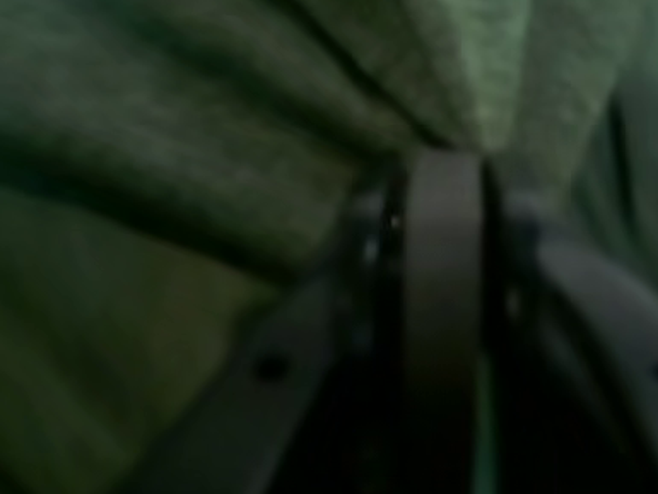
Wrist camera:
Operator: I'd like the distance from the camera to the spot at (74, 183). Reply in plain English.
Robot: It's roughly 16.6 centimetres from the lens.
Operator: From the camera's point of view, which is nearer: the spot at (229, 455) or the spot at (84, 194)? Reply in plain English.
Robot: The spot at (229, 455) is closer to the camera.
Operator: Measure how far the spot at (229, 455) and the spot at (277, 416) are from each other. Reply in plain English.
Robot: Best guess: 0.6 centimetres.
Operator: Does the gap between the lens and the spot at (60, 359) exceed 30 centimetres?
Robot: no
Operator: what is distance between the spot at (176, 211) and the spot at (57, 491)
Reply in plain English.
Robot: Approximately 5.3 centimetres.
